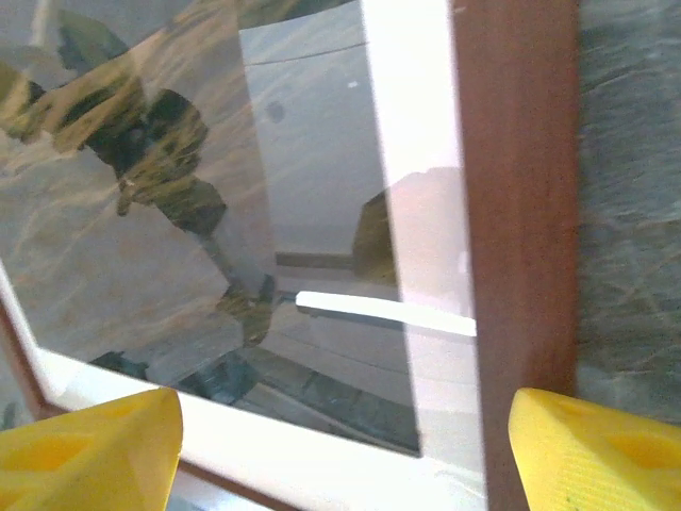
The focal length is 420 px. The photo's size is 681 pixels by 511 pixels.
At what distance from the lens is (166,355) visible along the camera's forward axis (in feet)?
0.618

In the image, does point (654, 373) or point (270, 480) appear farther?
point (270, 480)

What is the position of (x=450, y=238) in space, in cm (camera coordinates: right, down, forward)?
(2.6, -0.3, 10.1)

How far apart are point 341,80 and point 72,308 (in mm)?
194

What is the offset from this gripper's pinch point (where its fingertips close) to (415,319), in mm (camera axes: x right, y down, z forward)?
(19, -16, 23)

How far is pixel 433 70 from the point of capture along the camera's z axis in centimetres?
9.0

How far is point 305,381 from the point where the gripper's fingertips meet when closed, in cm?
5.9

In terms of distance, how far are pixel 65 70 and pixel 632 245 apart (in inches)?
7.59

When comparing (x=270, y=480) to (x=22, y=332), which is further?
(x=22, y=332)

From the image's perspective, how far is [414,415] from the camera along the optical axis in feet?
0.423

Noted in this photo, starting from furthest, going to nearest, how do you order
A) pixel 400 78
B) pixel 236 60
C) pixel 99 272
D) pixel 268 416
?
pixel 99 272 > pixel 268 416 > pixel 236 60 > pixel 400 78

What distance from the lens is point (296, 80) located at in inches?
4.44

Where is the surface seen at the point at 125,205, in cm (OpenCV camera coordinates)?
(-8.8, -1.8, 16.6)

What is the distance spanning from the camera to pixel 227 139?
131 mm

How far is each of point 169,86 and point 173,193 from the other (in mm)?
36

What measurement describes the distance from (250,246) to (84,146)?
0.087 m

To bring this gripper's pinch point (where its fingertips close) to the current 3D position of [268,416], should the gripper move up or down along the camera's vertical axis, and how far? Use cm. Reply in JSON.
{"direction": "down", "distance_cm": 3.1}

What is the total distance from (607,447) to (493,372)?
4.2cm

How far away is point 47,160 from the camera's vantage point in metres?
0.181

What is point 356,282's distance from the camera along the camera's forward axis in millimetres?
124

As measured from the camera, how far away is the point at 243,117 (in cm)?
12.5

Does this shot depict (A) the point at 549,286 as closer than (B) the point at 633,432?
No

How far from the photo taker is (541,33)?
0.082 m

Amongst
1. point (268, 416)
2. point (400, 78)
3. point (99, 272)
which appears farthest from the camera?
point (99, 272)

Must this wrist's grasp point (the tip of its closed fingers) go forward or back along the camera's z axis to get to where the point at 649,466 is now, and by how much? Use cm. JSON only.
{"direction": "back", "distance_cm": 2.8}

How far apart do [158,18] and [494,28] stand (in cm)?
10.2

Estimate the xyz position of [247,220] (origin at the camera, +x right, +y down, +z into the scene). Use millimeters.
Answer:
(-32, -10, 138)
